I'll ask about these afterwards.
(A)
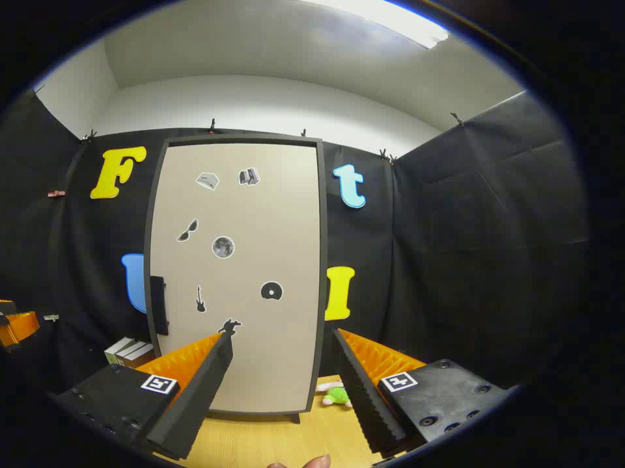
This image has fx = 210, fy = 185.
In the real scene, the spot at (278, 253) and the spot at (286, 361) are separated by 27 cm, point to point.
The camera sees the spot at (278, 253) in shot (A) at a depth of 39 cm.
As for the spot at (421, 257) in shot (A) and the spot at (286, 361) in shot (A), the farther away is the spot at (421, 257) in shot (A).
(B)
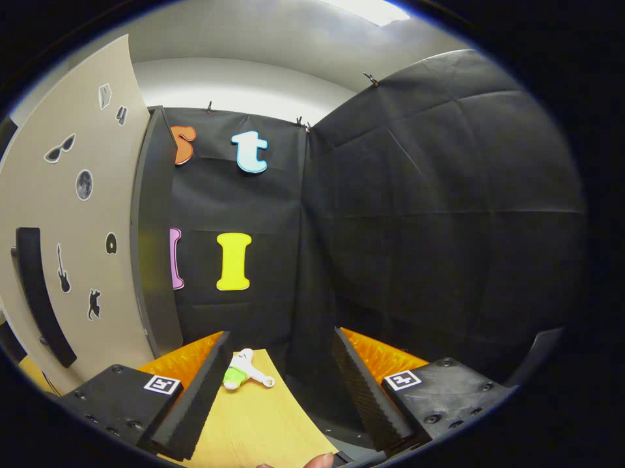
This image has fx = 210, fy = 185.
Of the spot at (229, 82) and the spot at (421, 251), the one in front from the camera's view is the spot at (421, 251).
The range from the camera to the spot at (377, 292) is 64 cm.
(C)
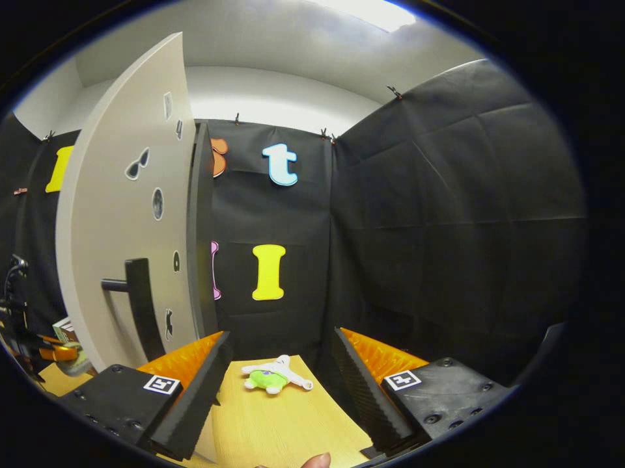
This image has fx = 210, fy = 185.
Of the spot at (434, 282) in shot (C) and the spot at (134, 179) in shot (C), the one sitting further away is the spot at (434, 282) in shot (C).
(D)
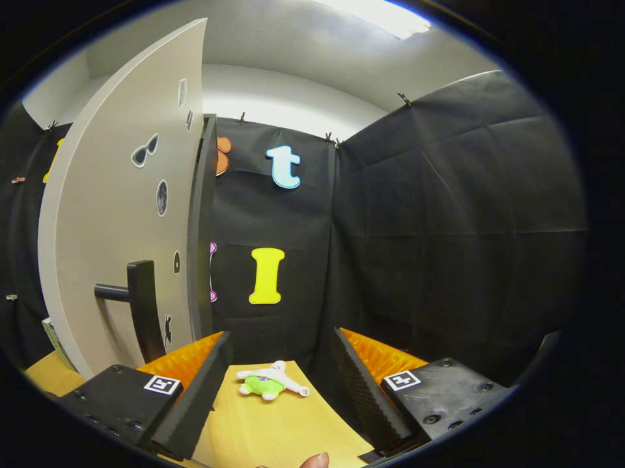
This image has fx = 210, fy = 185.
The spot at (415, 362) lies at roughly 8 cm from the camera.
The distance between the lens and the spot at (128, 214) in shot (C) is 12 cm.
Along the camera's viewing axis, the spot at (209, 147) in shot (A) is 39 cm out.
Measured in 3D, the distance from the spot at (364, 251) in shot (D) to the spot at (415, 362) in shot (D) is 83 cm.
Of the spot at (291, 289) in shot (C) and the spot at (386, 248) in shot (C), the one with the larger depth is the spot at (291, 289) in shot (C).
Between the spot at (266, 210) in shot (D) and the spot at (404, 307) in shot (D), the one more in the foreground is the spot at (404, 307) in shot (D).
